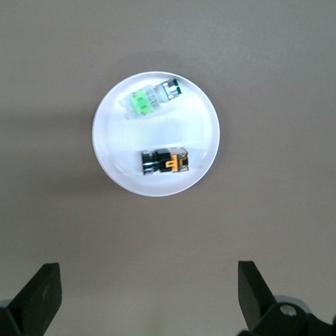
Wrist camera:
In this image, the small white plate at (x=113, y=137) sits on the gripper's left.
The small white plate at (x=113, y=137) lies ahead of the gripper tips, along the gripper axis, by thirty centimetres.
Along the gripper's own axes, the orange switch at (x=164, y=161) is offset from the fingertips by one centimetre right, two centimetres up and twenty-seven centimetres forward.
The forward distance from the fingertips along the approach axis to the green-and-grey switch at (x=150, y=100) is twenty-six centimetres.
